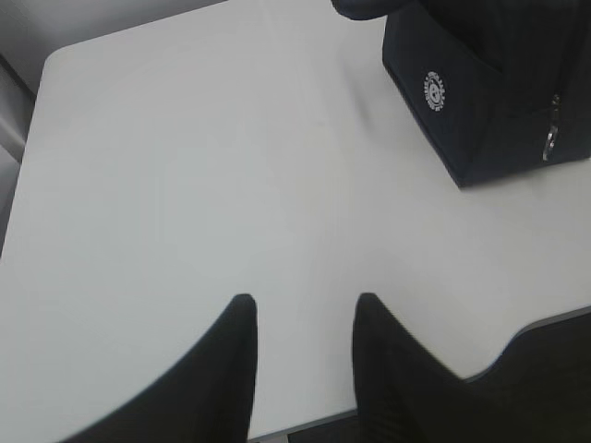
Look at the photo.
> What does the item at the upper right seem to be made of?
It seems to be made of dark fabric.
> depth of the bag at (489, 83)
347 millimeters.
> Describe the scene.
A mostly bare white tabletop fills the view, with a black bag-like item partly visible at the upper right. It has a round pale emblem and what looks like a zipper pull. Two dark gripper fingertips poke in from the bottom edge.
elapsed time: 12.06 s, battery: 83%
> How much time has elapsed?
The elapsed time is 12.06 s.
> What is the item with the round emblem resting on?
A white table
